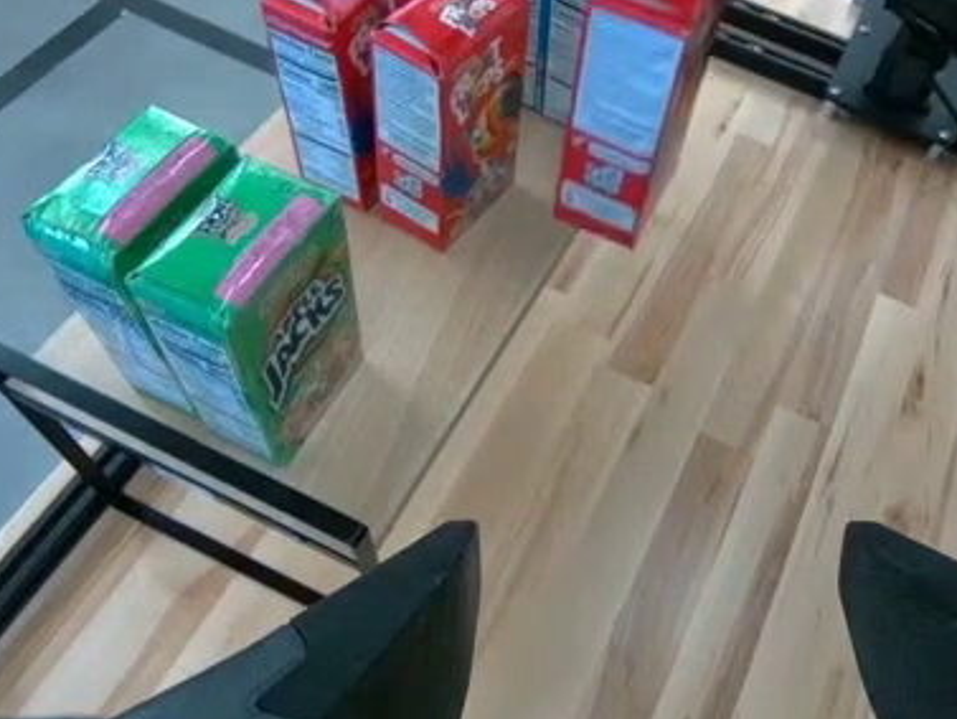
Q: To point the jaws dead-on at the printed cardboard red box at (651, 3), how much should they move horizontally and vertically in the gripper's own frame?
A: Right: 0.009 m, then up: 0.095 m.
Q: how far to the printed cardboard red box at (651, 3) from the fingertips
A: About 0.249 m.
